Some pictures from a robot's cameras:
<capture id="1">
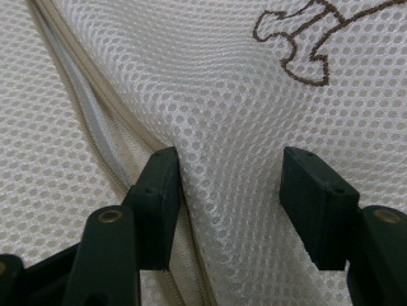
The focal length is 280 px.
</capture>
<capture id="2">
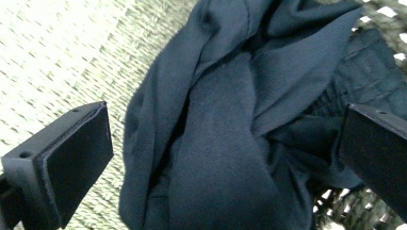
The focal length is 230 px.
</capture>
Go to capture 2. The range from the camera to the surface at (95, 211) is 19.7 cm.
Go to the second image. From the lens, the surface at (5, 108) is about 18.7 cm away.
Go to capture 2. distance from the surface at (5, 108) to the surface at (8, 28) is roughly 6.4 cm
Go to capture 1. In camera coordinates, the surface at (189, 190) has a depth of 9.9 cm.
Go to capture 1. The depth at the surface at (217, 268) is 9.4 cm.
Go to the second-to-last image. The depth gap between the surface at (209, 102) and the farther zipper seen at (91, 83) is 2.1 cm.
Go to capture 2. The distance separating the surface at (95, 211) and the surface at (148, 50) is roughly 14.2 cm.
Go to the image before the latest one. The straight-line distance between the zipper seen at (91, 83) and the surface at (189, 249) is 8.5 cm.
